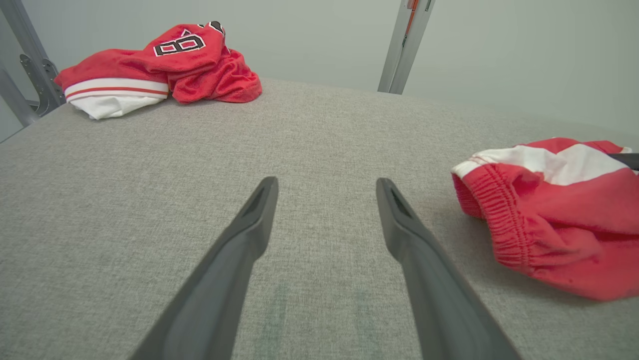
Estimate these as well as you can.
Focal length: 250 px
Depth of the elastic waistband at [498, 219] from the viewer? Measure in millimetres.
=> About 139 mm
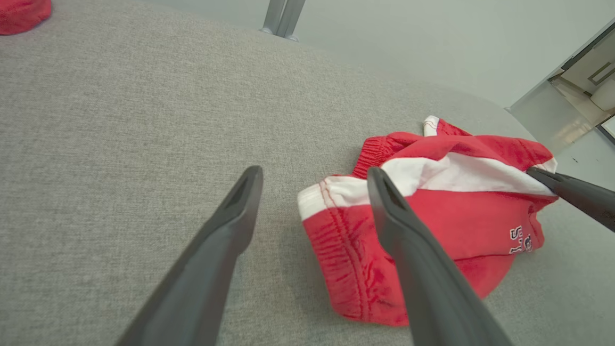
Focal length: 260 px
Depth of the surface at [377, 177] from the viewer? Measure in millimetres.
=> About 97 mm
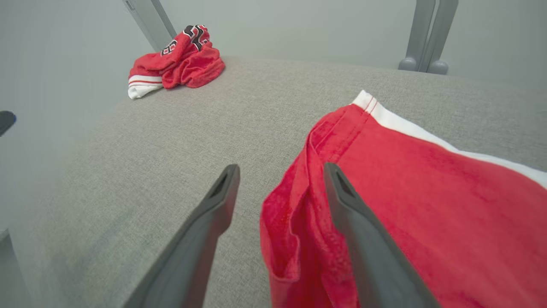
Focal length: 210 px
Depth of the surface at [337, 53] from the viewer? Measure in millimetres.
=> About 615 mm
